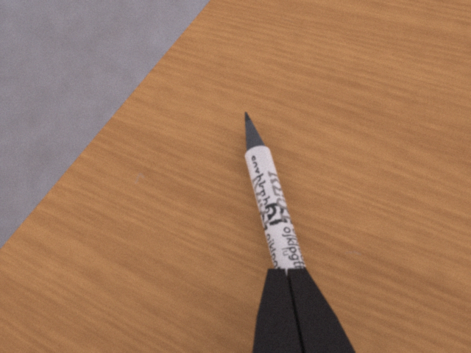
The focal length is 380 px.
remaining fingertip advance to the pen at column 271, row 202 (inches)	1.1
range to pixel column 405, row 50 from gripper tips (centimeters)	11.9
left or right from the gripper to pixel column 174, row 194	left
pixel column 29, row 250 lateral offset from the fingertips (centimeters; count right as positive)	-7.8
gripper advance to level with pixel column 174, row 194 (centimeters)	4.1
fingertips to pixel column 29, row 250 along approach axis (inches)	1.0
